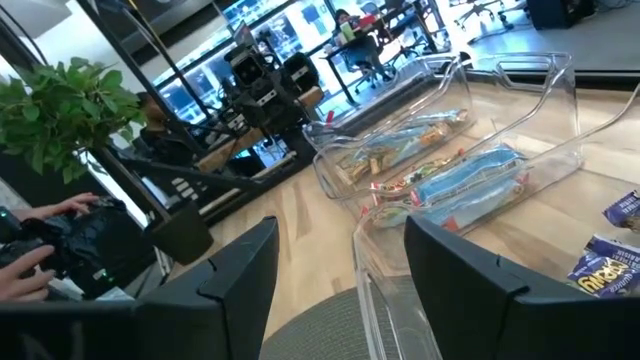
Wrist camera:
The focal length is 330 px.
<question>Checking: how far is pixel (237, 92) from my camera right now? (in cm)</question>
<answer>About 57 cm</answer>
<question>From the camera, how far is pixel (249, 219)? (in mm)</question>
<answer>About 687 mm</answer>
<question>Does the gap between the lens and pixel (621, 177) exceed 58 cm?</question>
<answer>No</answer>
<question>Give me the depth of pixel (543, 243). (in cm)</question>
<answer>About 27 cm</answer>
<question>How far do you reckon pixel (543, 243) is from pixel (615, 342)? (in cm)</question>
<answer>About 28 cm</answer>
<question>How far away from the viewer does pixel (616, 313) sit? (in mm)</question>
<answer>About 40 mm</answer>
